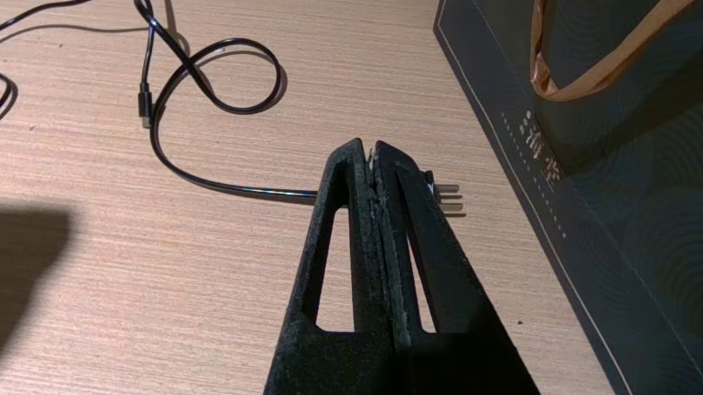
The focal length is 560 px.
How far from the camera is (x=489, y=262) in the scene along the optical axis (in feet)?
1.095

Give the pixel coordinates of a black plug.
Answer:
(445, 194)

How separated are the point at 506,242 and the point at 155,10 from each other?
324 mm

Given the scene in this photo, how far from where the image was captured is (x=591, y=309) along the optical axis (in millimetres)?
305

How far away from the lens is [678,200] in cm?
23.0

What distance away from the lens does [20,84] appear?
0.384 metres

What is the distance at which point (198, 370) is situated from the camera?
279mm

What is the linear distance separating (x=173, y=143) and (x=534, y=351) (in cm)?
25.1

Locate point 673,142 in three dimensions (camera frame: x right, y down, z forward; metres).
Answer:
(0.127, -0.022, 0.227)

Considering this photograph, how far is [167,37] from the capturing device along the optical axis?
41.4 cm

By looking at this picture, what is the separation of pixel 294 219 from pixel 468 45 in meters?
0.176

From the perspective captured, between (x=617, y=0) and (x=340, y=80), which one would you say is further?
(x=340, y=80)

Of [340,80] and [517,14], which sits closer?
[517,14]

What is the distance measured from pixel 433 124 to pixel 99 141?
0.740 feet

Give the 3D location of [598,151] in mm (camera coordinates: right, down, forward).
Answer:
(119, -22, 276)

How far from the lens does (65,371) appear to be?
10.75 inches

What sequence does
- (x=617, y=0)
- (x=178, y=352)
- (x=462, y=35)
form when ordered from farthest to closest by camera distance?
(x=462, y=35)
(x=178, y=352)
(x=617, y=0)

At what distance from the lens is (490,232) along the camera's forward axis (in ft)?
1.139
